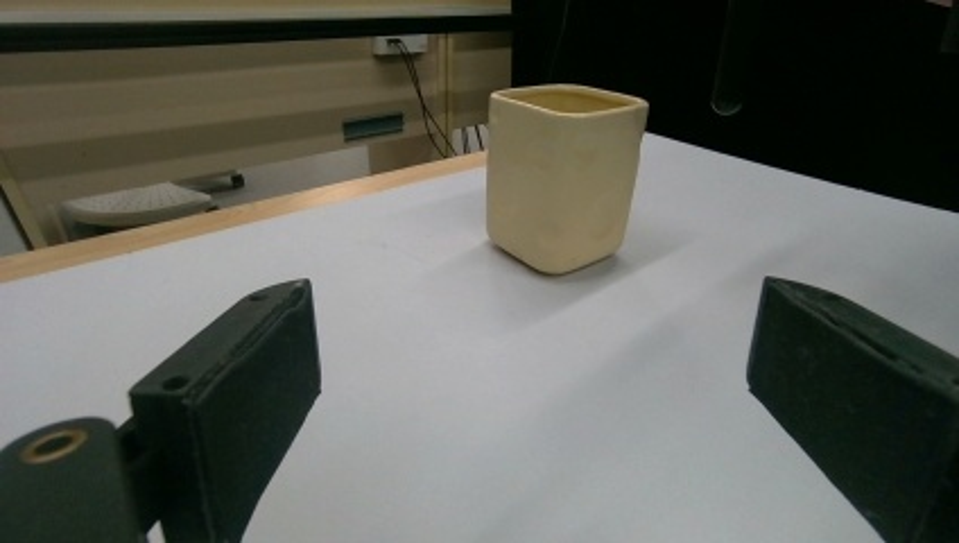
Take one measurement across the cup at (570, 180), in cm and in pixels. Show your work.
Actual size ≈ 9.4 cm
Edge pixels: (490, 169), (631, 189)
Size in pixels = √((631 - 490)² + (189 - 169)²) = 142 px
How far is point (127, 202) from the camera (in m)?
1.602
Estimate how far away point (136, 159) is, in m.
1.206
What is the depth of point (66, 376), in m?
0.241
